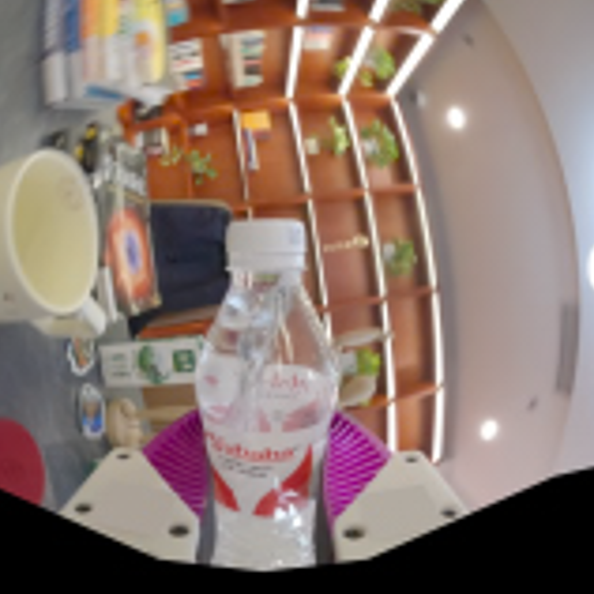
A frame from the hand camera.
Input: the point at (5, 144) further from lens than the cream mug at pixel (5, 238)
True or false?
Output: true
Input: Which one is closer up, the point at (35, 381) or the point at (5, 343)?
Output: the point at (5, 343)
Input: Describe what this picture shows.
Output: A gripper with purple ridged fingers holds a clear plastic bottle in front of a table with various objects, with a wooden shelf unit and plants in the background, all seen turned sideways.
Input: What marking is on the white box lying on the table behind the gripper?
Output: It has green markings printed on it.
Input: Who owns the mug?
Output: The photo doesn't show who owns it, so I can't tell.
